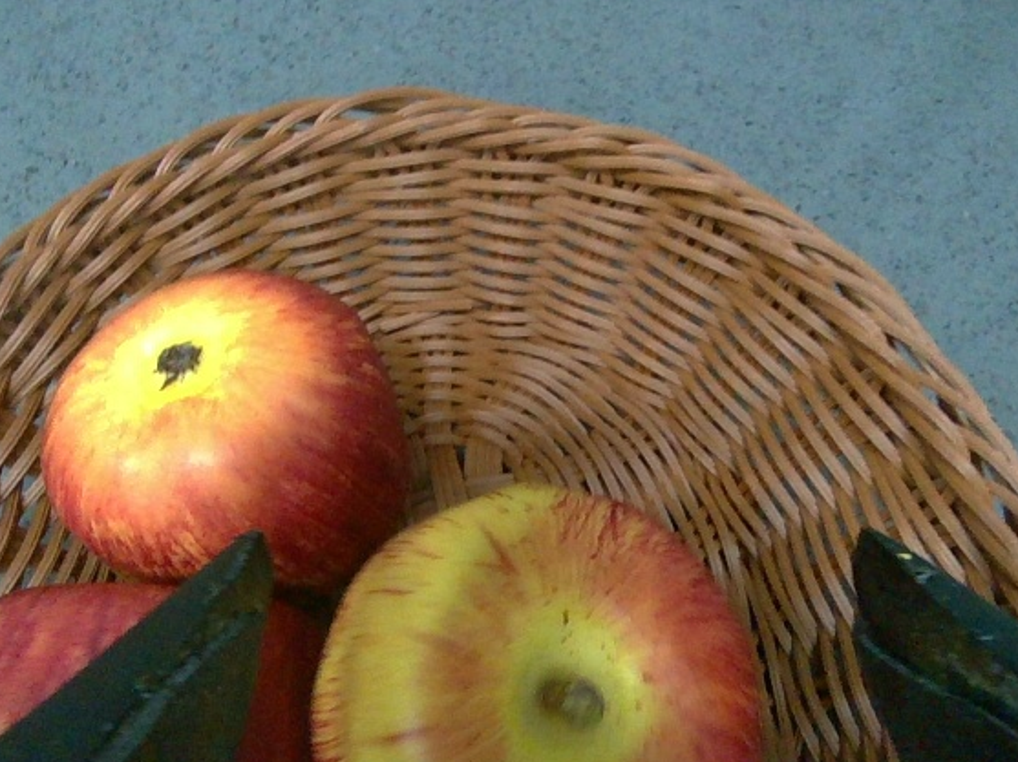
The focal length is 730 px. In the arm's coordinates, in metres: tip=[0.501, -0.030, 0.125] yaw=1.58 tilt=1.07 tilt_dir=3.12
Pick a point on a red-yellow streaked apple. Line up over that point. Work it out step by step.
Red-yellow streaked apple: at (540, 673)
Going straight down, the gripper lands at: (528, 584)
Error right in the image ≈ 0.001 m
Error up in the image ≈ -0.013 m
Image right, in the arm's axes = (cos(yaw), sin(yaw)) = (cos(1.58), sin(1.58)) = (-0.009, 1.000)
Image up, in the arm's axes = (-sin(yaw), cos(yaw)) = (-1.000, -0.009)
Move = error right × image right + error up × image up = 0.001 × (-0.009, 1.000) + (-0.013) × (-1.000, -0.009) = (0.013, 0.001) m
Goal = tip + move = (0.501, -0.030) + (0.013, 0.001) = (0.514, -0.029) m
Distance to move = √(0.013² + 0.001²) = 0.013 m
Lined up to begin with (within 0.02 m)? 0.013 < 0.02, so yes
